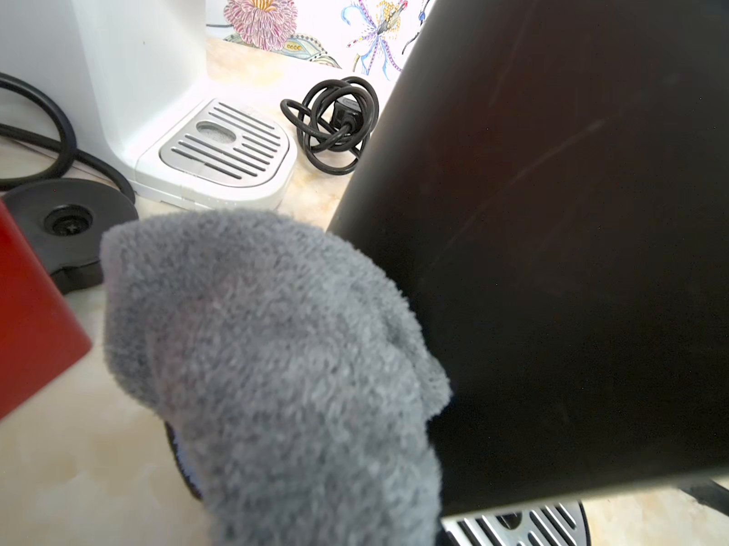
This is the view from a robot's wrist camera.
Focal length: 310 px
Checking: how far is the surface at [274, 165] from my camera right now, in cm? 24.1 centimetres
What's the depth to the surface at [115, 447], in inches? 5.2 inches
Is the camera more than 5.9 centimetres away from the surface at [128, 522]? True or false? True
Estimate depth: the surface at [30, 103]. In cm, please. 16.7 centimetres
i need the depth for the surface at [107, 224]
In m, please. 0.167 metres
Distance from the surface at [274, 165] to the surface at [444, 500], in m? 0.230 metres
